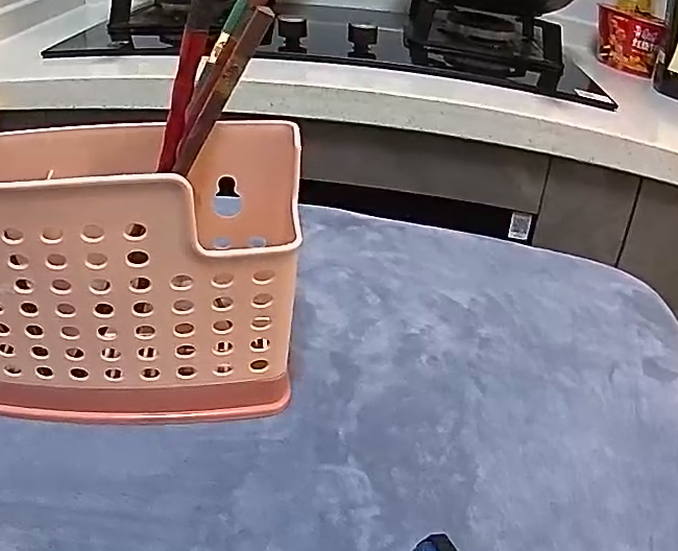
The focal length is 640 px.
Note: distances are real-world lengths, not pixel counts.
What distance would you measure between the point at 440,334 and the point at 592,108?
1.605 ft

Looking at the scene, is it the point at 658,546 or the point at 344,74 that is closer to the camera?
the point at 658,546

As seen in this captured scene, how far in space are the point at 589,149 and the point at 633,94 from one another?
0.971 ft

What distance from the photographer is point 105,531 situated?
269mm

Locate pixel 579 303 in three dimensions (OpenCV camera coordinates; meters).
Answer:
(0.191, 0.015, 0.487)

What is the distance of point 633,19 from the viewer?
970 millimetres

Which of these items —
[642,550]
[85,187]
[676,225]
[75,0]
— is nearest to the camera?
[85,187]

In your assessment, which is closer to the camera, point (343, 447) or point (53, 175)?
point (53, 175)

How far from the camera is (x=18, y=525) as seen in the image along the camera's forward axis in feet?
0.862

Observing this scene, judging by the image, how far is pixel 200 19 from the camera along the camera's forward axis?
22.6 cm

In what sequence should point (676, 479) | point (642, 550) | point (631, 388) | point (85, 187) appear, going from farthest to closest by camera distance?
point (631, 388), point (676, 479), point (642, 550), point (85, 187)

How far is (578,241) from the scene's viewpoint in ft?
2.521

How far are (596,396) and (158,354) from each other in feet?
0.905

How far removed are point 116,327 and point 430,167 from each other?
51.3 centimetres

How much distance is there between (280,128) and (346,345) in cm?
15.1

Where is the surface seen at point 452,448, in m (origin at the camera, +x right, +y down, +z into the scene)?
(0.064, 0.091, 0.344)

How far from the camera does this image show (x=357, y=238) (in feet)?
1.728

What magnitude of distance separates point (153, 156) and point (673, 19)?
932mm

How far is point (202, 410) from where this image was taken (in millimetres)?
339

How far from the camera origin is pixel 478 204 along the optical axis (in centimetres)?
75.9

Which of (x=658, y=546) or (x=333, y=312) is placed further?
(x=333, y=312)

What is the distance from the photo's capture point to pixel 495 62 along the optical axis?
85.8 cm

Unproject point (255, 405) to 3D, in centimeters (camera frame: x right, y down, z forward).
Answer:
(-4.5, 7.1, 34.7)
